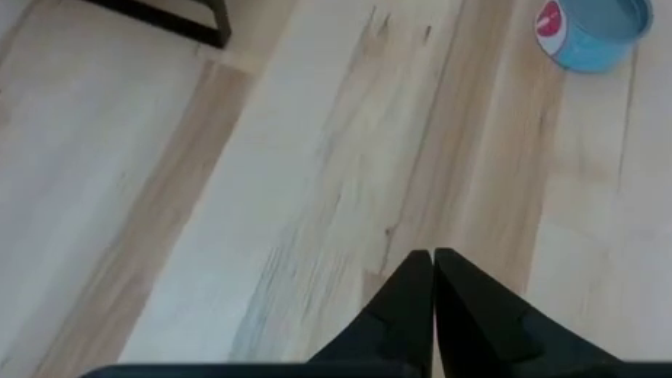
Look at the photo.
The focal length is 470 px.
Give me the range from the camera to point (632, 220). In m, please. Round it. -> about 0.26 metres
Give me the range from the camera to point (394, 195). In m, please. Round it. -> about 0.25 metres
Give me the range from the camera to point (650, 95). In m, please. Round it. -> about 0.29 metres
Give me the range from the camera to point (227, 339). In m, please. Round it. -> about 0.22 metres
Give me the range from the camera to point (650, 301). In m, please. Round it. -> about 0.24 metres
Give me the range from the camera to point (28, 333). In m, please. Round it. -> about 0.22 metres
